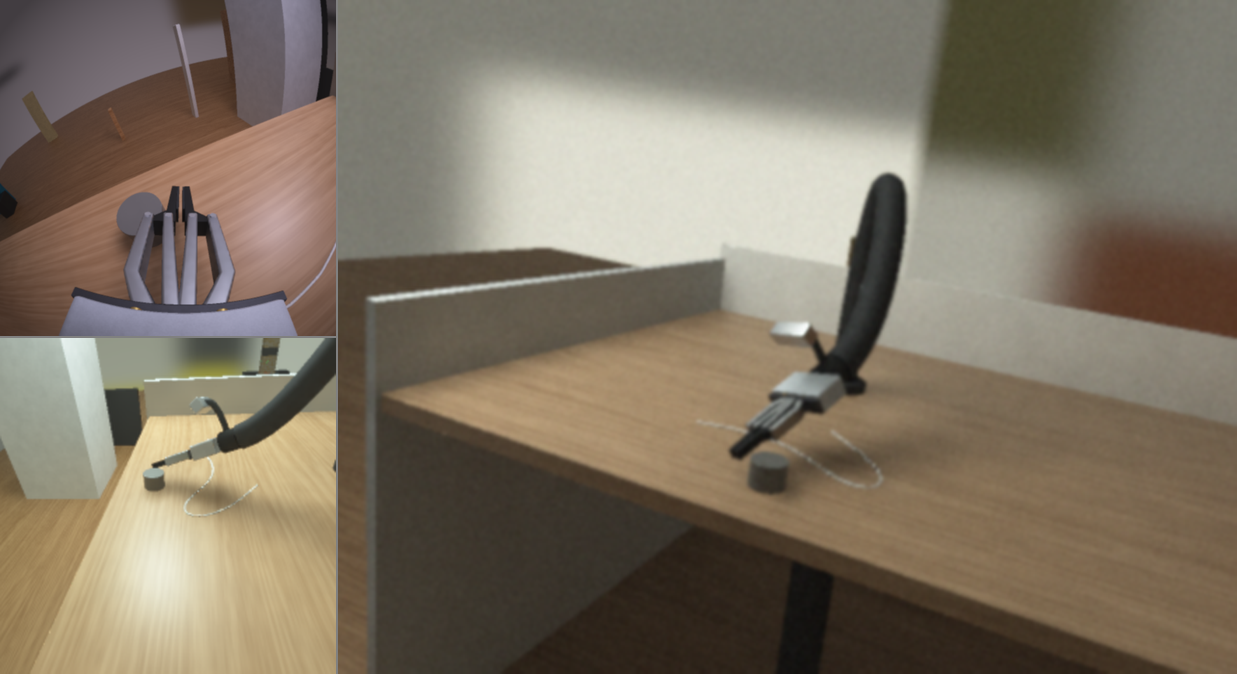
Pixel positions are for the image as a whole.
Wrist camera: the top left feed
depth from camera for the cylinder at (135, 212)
Approx. 15.7 cm
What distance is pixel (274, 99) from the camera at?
Approx. 89.1 cm
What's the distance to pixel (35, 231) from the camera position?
Approx. 22.4 cm
